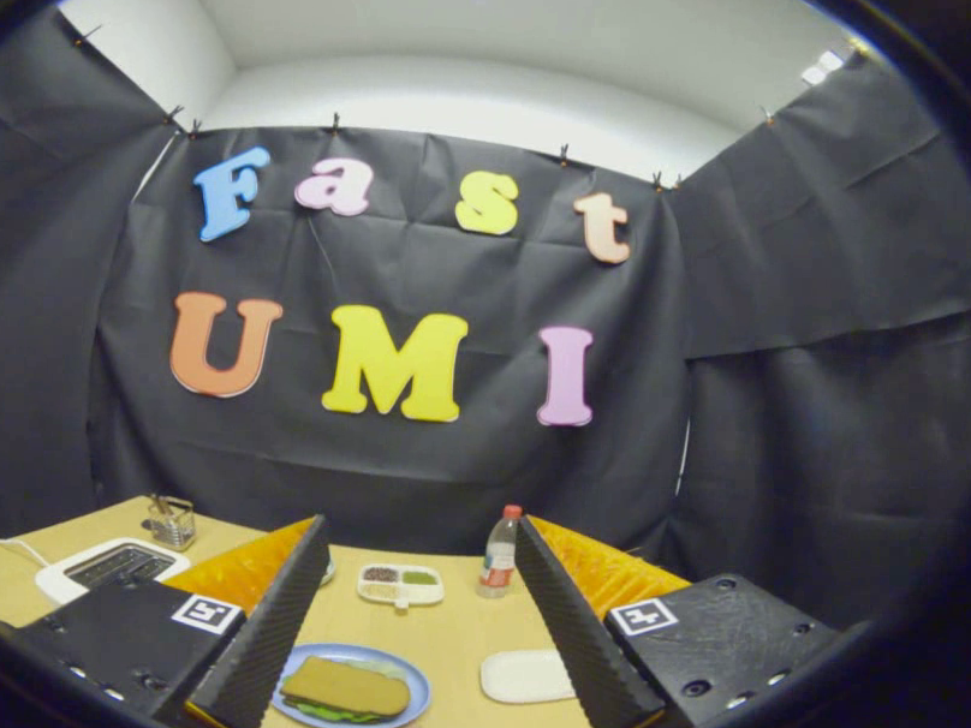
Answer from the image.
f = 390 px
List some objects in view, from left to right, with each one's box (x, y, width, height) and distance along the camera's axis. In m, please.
black curtain: [93, 129, 594, 424]; 1.099 m
wire basket: [142, 495, 54, 55]; 0.529 m
orange letter: [169, 292, 113, 106]; 0.895 m
blue letter: [193, 147, 77, 96]; 0.999 m
pink letter: [294, 159, 79, 57]; 1.057 m
yellow letter: [322, 305, 147, 117]; 0.997 m
white divided dish: [356, 563, 89, 47]; 0.575 m
yellow letter: [455, 171, 63, 64]; 1.103 m
plastic bottle: [477, 505, 46, 93]; 0.591 m
pink letter: [537, 327, 57, 99]; 1.020 m
orange letter: [574, 192, 56, 72]; 1.131 m

